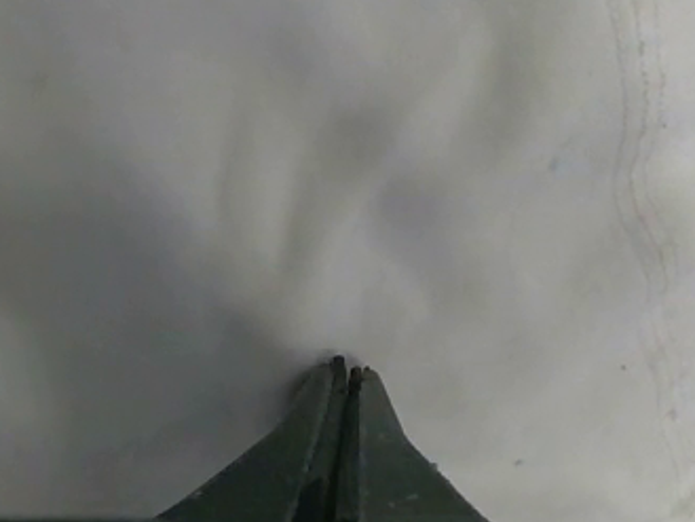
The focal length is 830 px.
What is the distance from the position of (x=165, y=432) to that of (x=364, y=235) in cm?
4.8

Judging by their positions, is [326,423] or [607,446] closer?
[326,423]

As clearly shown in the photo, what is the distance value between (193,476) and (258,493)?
0.065m

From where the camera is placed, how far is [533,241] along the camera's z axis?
157 millimetres

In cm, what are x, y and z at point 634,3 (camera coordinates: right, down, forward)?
(5.1, -4.5, 14.5)

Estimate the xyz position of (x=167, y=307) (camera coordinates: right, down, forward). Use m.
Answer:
(-0.028, 0.007, 0.133)

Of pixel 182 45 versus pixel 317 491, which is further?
pixel 182 45

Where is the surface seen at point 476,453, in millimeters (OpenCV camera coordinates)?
(28, 41, 176)

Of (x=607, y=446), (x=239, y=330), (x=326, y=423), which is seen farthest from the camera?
(x=607, y=446)

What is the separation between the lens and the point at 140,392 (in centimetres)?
13.7

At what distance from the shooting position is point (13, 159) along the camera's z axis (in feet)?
0.380

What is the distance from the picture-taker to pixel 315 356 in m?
0.149

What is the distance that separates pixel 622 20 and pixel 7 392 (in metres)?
0.120

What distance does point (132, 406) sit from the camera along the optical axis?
138 mm

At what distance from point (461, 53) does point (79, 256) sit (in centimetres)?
6.8

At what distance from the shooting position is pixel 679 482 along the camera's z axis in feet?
0.691

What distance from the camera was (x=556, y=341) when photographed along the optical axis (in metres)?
0.170

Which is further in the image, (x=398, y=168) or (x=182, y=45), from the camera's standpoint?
(x=398, y=168)

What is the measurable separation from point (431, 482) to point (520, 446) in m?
0.096

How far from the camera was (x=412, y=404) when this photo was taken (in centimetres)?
16.5

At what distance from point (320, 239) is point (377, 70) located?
0.029 metres

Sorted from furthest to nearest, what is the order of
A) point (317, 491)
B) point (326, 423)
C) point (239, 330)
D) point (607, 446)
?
point (607, 446) → point (239, 330) → point (326, 423) → point (317, 491)

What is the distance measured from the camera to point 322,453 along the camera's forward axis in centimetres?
10.2
